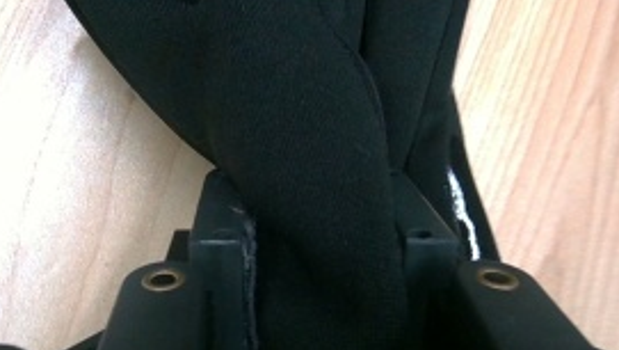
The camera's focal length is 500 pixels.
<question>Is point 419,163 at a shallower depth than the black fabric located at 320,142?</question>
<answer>no</answer>
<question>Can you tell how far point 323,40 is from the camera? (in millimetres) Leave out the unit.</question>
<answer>88</answer>
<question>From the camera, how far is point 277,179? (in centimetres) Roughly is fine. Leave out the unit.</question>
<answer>9</answer>
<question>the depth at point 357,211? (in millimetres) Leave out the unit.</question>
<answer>84</answer>
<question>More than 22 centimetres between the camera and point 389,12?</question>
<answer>no</answer>
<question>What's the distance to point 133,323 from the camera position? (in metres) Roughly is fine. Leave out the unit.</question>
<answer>0.06</answer>
